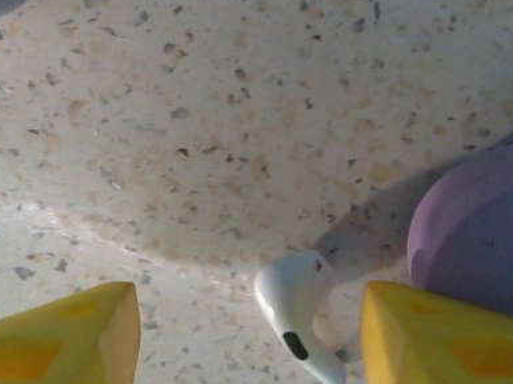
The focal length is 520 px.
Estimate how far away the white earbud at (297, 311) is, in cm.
9.6
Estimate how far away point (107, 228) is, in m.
0.115
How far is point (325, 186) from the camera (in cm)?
10.7
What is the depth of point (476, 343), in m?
0.070
